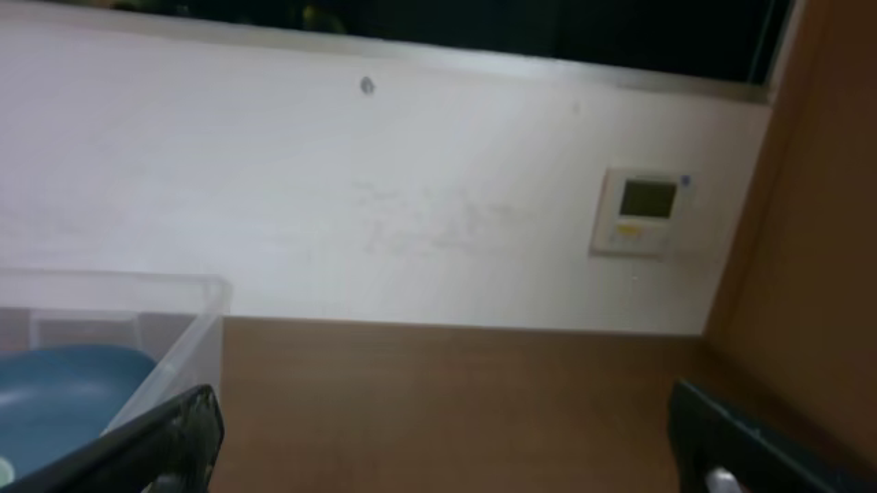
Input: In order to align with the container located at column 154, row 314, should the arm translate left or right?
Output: Left.
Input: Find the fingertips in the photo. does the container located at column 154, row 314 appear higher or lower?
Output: Higher.
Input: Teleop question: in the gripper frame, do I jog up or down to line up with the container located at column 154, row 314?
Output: Down.
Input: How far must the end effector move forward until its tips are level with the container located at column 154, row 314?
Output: About 11.4 inches.
